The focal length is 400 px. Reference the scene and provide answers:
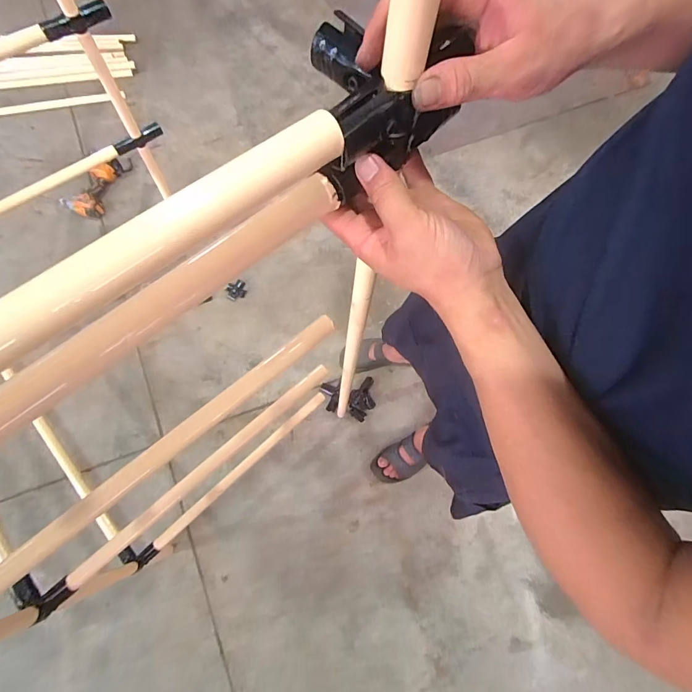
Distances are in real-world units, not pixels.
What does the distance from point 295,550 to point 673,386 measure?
1211 millimetres

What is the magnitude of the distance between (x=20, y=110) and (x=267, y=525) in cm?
220.5

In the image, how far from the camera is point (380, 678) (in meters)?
1.14

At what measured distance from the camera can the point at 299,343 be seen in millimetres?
517

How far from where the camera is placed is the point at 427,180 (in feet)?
1.03

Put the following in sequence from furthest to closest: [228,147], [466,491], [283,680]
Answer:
[228,147], [283,680], [466,491]

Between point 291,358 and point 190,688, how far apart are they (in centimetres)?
121.4

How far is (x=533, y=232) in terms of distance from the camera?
33.5cm

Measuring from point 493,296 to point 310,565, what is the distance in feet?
3.87

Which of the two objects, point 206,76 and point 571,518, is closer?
point 571,518

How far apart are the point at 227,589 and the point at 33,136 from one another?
6.761ft

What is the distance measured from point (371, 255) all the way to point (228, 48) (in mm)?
2144

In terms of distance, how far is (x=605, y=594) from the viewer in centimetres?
24.5

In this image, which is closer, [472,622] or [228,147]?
[472,622]

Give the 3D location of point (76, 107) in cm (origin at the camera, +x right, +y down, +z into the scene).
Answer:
(-122.7, -108.7, 179.8)

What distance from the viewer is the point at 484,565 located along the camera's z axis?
121.8 cm

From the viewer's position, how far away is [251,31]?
1.92 metres

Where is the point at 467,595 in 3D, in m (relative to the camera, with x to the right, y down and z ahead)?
(0.370, 0.760, 1.204)

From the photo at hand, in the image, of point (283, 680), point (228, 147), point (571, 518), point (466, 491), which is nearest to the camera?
point (571, 518)

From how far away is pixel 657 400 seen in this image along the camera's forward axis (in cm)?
22.4

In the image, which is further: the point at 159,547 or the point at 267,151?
the point at 159,547

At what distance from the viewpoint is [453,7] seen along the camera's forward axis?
240 millimetres

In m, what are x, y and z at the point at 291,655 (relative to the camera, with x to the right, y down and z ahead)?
(-0.157, 0.897, 1.144)
